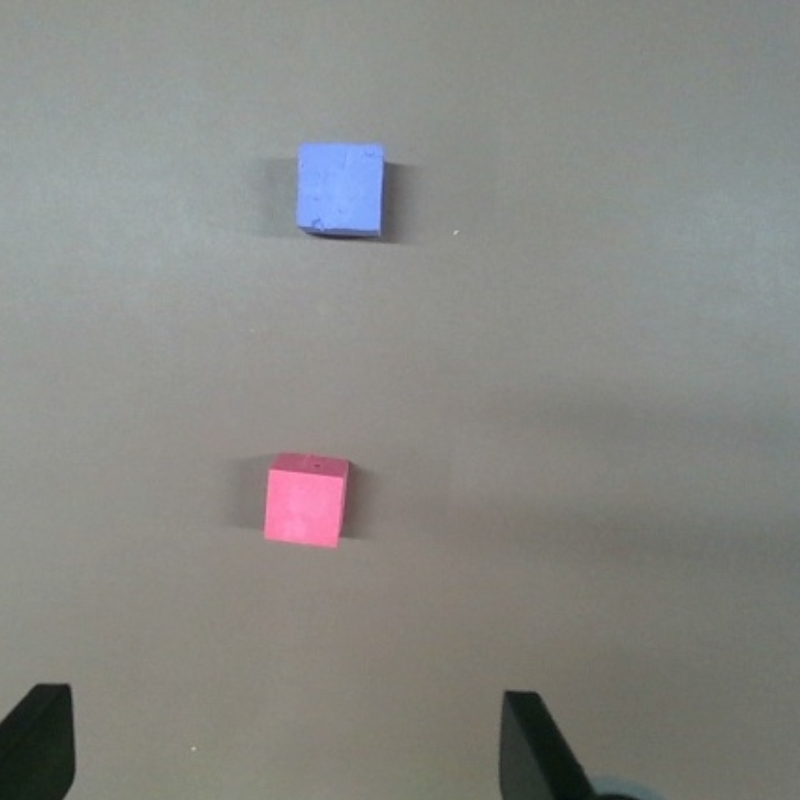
(1) so is the block at x=338, y=173 left of the tool tip or what
Return a boolean.
Solution: False
(2) In image space from the wrist cam, does the gripper go up or down toward the block at x=338, y=173?
Solution: Shift up.
(3) Is the red-pink cube less than 50 cm from where the fingers end? Return a boolean.
Solution: True
